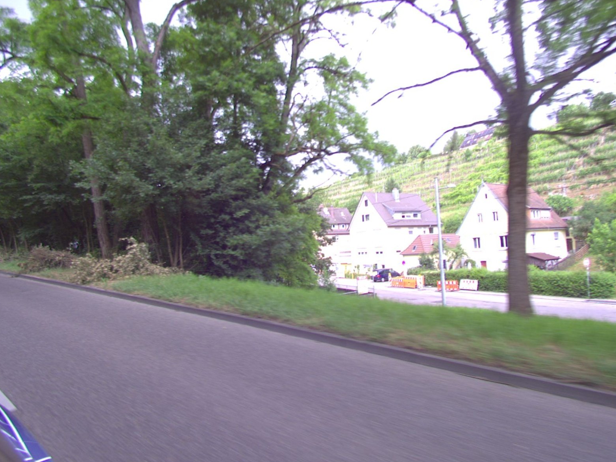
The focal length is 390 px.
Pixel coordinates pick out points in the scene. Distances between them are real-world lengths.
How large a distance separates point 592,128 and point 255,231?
9642mm

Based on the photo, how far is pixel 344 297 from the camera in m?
40.0

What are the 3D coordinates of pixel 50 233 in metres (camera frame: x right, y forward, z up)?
(-14.69, 23.01, -0.17)

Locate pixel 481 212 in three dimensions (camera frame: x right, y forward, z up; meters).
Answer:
(19.69, 43.74, 2.08)

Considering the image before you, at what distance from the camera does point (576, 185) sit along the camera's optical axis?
188ft

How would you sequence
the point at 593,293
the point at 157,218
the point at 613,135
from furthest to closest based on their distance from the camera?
the point at 593,293, the point at 157,218, the point at 613,135

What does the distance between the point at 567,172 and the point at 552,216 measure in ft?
89.5

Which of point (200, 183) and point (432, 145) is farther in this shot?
point (200, 183)

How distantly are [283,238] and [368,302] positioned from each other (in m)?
22.0

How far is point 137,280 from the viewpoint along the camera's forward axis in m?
11.0

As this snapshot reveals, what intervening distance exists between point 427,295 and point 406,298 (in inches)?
91.7

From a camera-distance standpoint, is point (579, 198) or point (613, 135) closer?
point (613, 135)

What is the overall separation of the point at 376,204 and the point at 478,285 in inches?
1057

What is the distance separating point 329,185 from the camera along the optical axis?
17.1 meters

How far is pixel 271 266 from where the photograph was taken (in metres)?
15.9

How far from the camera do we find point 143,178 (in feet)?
44.9

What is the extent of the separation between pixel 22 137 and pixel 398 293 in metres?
34.0

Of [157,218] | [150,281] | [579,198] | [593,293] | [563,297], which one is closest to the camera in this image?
[150,281]

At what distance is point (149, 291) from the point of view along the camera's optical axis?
9.43 m

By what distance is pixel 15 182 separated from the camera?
1977 cm

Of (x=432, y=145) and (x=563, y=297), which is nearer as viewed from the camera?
(x=432, y=145)

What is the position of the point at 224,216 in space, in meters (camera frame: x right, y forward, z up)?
(-2.88, 13.77, 0.50)

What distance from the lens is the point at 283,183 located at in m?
17.1
